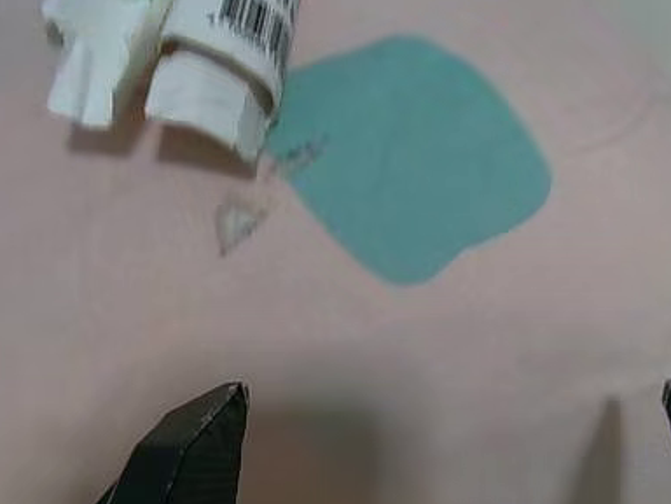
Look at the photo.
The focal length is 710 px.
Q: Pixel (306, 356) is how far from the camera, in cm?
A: 12.3 cm
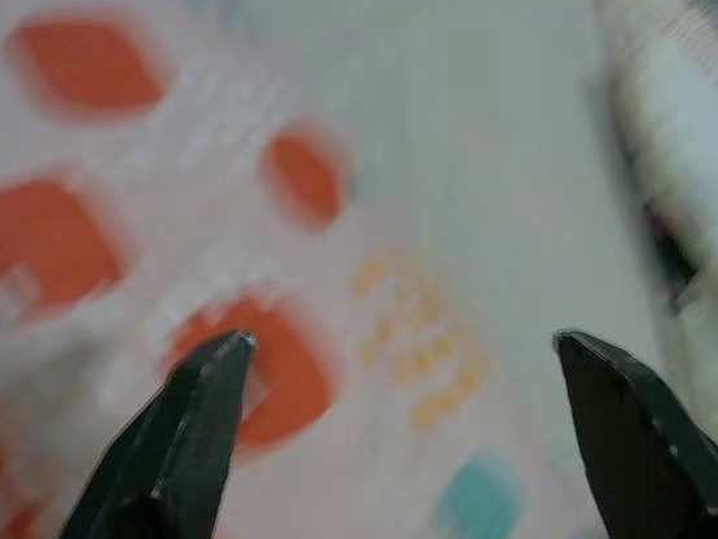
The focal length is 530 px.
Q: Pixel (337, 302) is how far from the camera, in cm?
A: 27.1 cm
